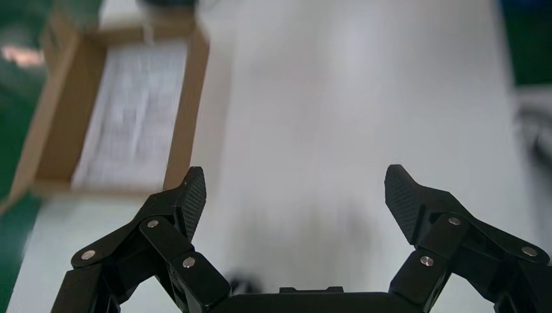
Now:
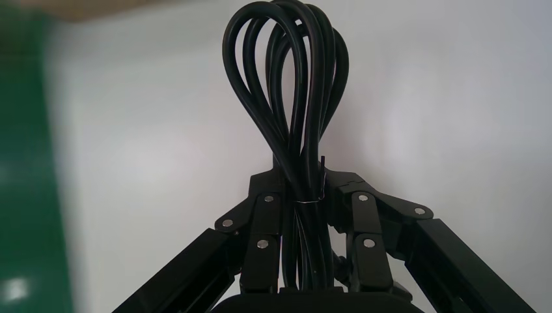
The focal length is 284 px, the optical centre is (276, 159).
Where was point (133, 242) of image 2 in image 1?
out of view
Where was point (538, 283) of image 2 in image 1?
out of view
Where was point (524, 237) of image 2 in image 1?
out of view
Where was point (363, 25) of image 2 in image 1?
[255, 247]
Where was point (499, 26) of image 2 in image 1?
[343, 268]
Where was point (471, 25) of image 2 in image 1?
[326, 262]
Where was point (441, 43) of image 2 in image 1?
[305, 271]
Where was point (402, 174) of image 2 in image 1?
out of view
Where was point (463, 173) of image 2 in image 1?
out of view
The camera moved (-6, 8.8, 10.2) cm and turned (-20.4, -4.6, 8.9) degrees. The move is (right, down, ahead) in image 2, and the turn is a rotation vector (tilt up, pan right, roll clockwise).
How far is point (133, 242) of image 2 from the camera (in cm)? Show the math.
Match in image 1: out of view, so can't triangulate
Estimated depth: about 28.6 cm
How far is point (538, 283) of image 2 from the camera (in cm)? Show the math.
Match in image 1: out of view, so can't triangulate
Estimated depth: about 21.6 cm
